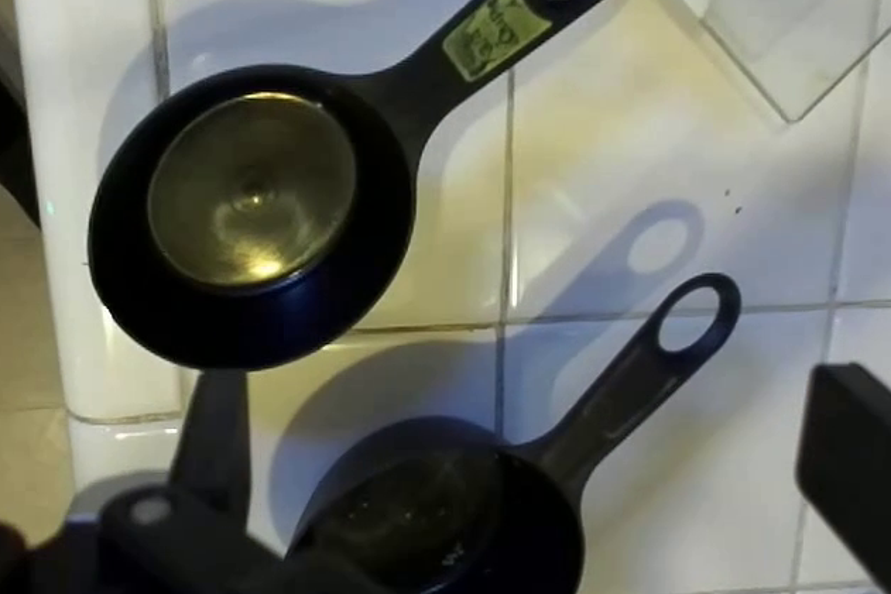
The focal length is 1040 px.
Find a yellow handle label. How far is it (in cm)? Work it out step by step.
Pixel: (501, 28)
Opposite edges: (452, 64), (525, 6)
Size in pixels = √((525 − 452)² + (64 − 6)²) = 93 px
Physical size ≈ 2.4 cm
Depth = focal length × physical size / size in pixels = 1040 × 2.4 / 93 = 26.8 cm
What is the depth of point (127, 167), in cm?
27.8
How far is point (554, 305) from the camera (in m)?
0.330
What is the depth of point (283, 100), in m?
0.300
